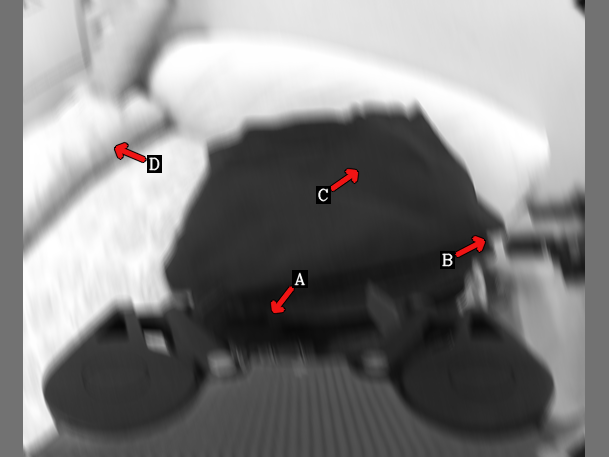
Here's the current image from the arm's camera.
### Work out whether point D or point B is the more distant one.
Point D.

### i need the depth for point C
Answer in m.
Approximately 0.255 m.

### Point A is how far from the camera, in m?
Approximately 0.198 m.

